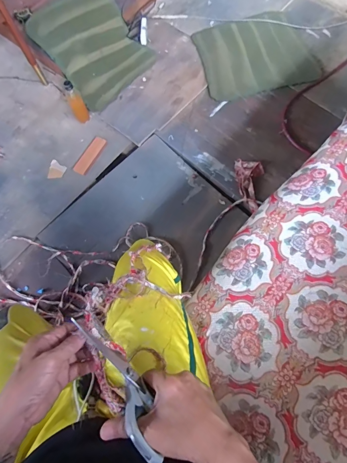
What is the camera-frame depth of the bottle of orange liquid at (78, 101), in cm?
119.5
